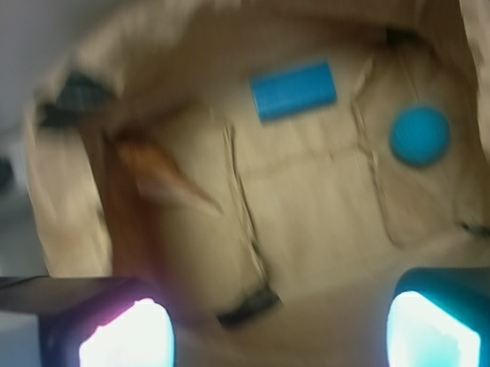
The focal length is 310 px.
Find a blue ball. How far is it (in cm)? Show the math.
Location: (420, 129)
Opposite edges: (419, 106), (419, 166)
Size in pixels = 166 - 106 = 60 px
Real size ~ 4.3 cm
Depth = focal length * real size / size in pixels = 310 * 4.3 / 60 = 22.2 cm
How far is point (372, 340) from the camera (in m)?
0.23
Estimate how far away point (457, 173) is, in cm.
22.8
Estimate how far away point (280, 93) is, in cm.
23.4
